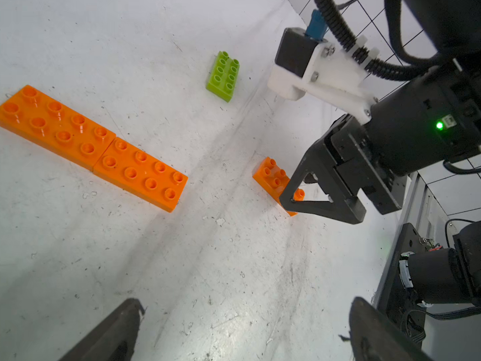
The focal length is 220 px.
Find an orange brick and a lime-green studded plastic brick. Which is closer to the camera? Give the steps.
Orange brick: at (32, 115), depth ≈ 14.8 cm
Lime-green studded plastic brick: at (221, 85), depth ≈ 26.2 cm
Depths: 14.8 < 26.2
Answer: orange brick
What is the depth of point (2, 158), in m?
0.139
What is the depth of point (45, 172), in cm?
14.8
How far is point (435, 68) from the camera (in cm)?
13.5
